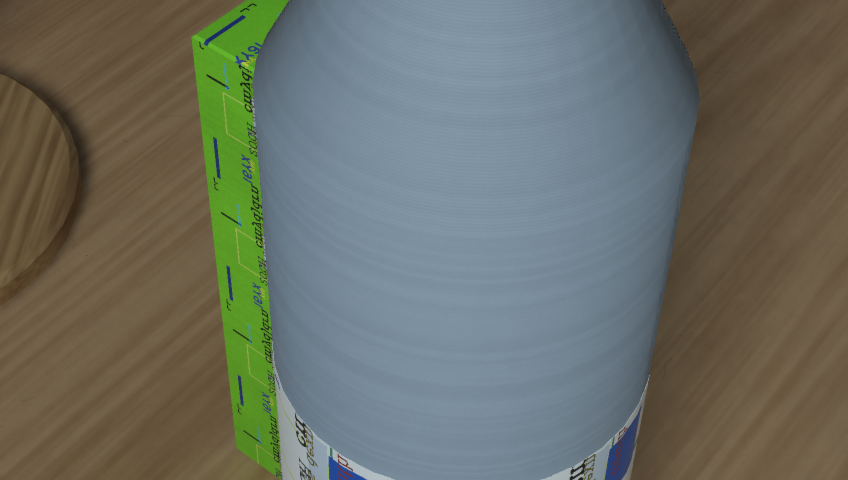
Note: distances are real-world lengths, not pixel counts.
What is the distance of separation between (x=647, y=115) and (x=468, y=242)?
4.1 centimetres

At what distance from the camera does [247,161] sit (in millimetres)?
429

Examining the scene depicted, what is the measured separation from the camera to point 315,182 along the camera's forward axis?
0.293 m

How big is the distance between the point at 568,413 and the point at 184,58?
39.2cm

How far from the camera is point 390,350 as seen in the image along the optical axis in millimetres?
313

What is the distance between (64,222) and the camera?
597 millimetres

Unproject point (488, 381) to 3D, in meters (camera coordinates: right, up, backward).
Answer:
(0.013, -0.028, -0.315)

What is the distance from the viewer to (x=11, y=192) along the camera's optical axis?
23.74 inches

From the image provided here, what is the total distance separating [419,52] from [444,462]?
9.7 cm

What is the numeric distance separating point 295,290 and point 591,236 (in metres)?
0.065

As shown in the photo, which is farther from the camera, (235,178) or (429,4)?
(235,178)

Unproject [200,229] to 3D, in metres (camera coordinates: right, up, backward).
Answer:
(-0.085, 0.004, -0.611)

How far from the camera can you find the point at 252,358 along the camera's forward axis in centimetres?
49.3

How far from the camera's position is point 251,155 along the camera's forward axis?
42.6 centimetres

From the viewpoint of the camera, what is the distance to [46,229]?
0.590 m

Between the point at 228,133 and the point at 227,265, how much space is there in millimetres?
56

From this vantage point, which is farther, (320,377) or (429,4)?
(320,377)

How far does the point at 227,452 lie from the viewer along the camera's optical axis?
0.538 m

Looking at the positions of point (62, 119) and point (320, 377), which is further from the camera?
point (62, 119)

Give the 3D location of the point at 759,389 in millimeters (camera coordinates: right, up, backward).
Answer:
(118, -52, -561)

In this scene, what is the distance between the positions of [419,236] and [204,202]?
0.345 meters

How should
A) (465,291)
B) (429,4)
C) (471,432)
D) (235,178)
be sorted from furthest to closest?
(235,178) > (471,432) > (465,291) > (429,4)

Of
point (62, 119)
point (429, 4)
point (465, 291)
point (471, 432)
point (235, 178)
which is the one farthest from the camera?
point (62, 119)
